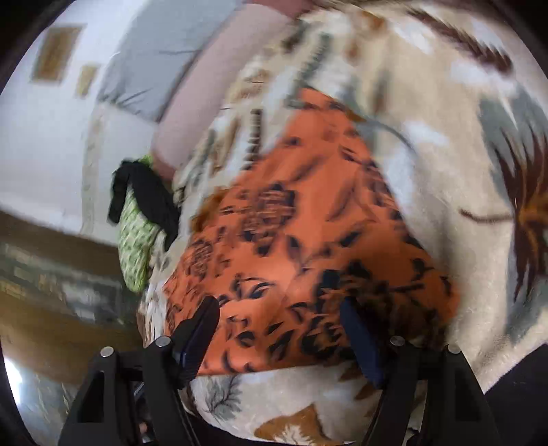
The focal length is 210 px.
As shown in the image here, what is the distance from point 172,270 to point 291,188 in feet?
1.493

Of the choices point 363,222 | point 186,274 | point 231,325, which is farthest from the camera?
point 186,274

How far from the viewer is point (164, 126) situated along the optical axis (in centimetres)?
59.6

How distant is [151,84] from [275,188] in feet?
2.441

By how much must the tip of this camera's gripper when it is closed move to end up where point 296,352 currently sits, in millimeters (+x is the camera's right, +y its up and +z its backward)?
(13, -42, -4)

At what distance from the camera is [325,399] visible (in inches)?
5.06

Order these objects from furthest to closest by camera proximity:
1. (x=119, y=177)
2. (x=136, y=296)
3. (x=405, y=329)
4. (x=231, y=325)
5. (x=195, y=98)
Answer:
(x=136, y=296) > (x=119, y=177) > (x=195, y=98) > (x=231, y=325) > (x=405, y=329)

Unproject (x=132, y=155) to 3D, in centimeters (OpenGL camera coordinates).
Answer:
(-72.9, 43.0, -81.1)

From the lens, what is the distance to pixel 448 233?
9.0 cm

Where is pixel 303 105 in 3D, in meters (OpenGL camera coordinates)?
(0.028, 0.149, -0.196)

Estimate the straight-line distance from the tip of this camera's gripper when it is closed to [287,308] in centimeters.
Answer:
3.2

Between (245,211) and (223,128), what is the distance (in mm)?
375

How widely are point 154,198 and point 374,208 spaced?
711mm

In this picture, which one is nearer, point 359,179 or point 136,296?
point 359,179

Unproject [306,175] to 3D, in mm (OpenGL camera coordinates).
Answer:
(25, 55, -171)

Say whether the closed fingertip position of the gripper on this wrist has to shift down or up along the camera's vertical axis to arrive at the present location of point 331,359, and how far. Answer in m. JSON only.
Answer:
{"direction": "down", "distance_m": 0.042}

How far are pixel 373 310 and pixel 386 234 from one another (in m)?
0.042

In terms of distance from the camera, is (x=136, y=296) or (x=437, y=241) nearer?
(x=437, y=241)

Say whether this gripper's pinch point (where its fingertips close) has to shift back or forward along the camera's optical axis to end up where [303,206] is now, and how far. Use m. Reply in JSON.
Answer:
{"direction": "forward", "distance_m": 0.036}

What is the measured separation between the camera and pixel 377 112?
14.8 centimetres

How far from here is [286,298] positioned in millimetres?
160

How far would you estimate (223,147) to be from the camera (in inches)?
17.88

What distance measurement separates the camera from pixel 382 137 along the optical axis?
144 mm

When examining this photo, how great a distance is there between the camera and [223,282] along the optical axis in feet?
0.746

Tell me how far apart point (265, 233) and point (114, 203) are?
0.839m

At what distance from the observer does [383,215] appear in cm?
10.5

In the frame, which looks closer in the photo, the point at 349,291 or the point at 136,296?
the point at 349,291
